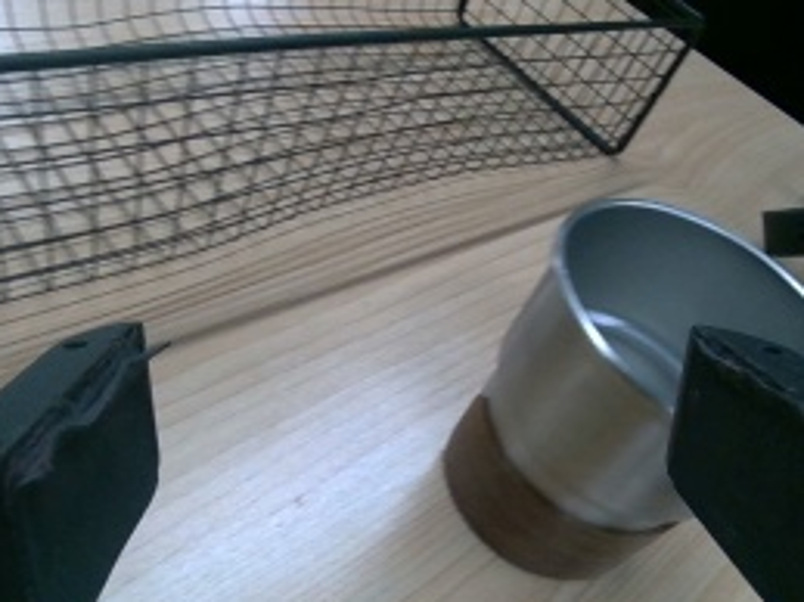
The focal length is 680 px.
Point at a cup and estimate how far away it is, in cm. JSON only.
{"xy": [566, 501], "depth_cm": 16.8}
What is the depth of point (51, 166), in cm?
24.6
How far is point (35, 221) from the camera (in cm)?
22.8
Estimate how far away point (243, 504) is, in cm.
18.7
